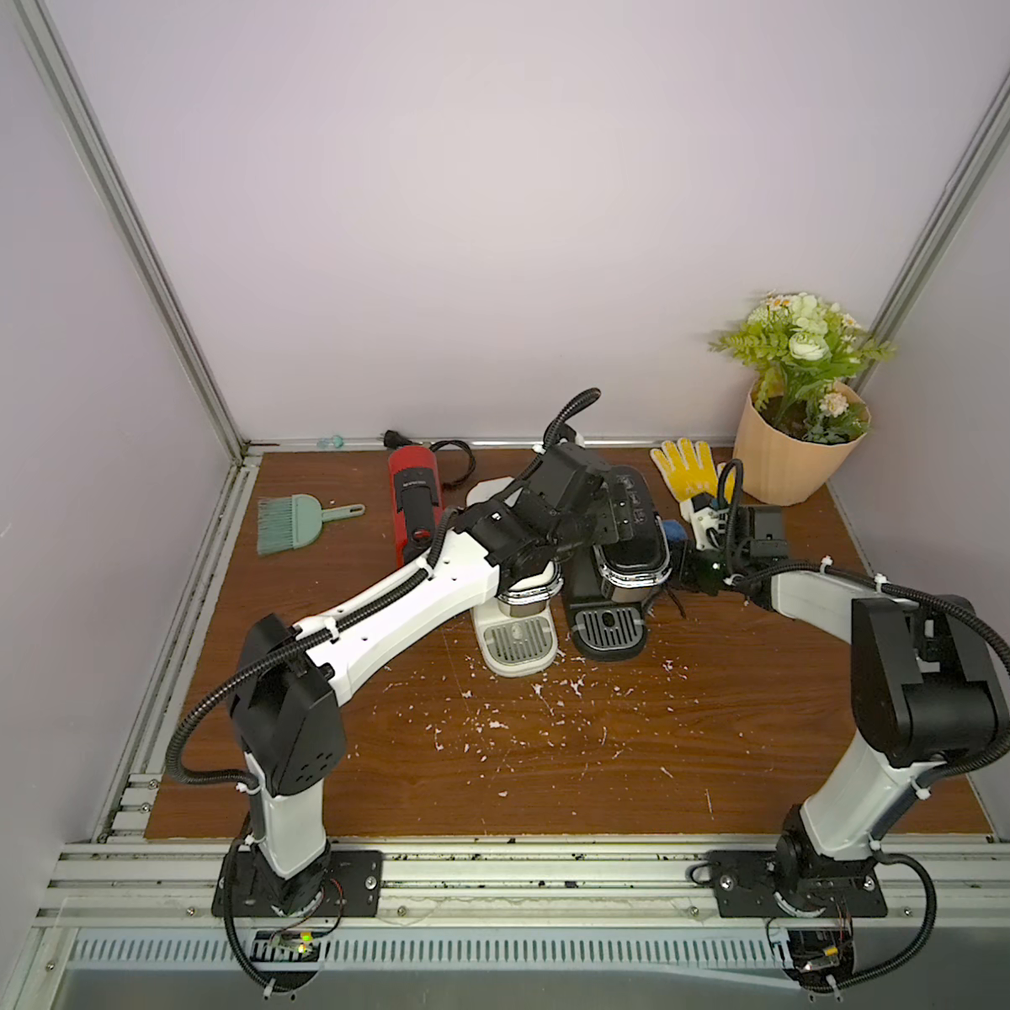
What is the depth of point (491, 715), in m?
0.884
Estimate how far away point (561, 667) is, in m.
0.933
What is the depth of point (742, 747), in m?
0.858
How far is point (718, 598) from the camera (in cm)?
91.9
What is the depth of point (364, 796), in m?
0.826
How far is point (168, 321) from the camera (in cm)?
101.2
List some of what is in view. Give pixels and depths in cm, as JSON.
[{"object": "black power cord", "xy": [390, 438], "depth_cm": 124.6}, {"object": "potted artificial plant", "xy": [806, 408], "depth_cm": 105.4}, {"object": "red coffee machine", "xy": [417, 481], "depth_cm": 91.3}]
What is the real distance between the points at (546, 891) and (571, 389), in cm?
61.1
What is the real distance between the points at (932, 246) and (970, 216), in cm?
5.4
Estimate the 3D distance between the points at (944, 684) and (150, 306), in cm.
114.2
